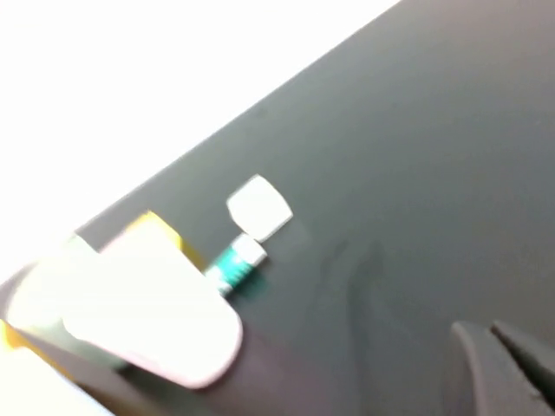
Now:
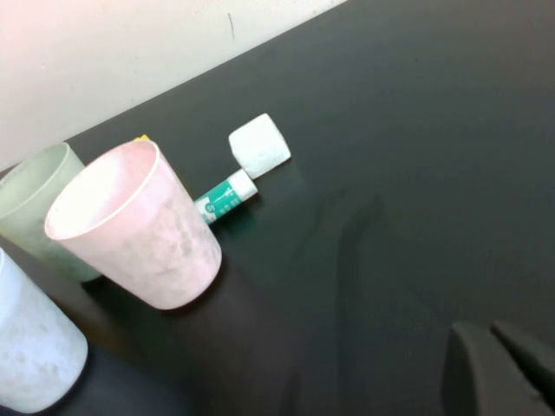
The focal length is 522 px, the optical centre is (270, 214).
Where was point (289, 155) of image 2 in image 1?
[291, 214]
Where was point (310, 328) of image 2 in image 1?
[337, 386]
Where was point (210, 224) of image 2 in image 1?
[225, 295]
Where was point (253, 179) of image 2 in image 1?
[261, 243]
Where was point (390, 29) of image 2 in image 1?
[366, 76]
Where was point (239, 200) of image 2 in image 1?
[251, 267]
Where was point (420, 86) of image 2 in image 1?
[402, 127]
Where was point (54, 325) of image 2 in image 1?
out of view
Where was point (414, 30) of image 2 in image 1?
[388, 74]
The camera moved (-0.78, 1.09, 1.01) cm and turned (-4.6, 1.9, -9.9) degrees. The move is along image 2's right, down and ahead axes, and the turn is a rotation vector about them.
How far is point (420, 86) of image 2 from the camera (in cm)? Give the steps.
In image 1: (402, 127)
Lens distortion: small
Corrected for the turn = (402, 127) rotated by (4.6, -1.9, 9.9) degrees = (402, 107)
Shift in y = 107 - 86 = 21 px
Pixels from centre = 107 - 214 = -107 px
Depth = (focal length · move down - pixels from centre · move ahead) / shift = (522 · 1.09 - (-107) · 1.01) / 21 = (568.98 - (-108.07)) / 21 = 677.05 / 21 = 32.2 cm
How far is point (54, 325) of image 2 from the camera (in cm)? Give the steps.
In image 1: out of view, so can't triangulate
Estimated depth ≈ 28.5 cm
